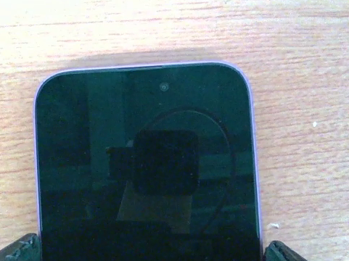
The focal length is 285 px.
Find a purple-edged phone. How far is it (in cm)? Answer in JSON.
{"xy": [146, 198], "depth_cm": 8.9}
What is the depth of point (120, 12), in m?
0.104
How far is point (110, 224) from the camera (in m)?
0.089
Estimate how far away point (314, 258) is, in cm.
10.0
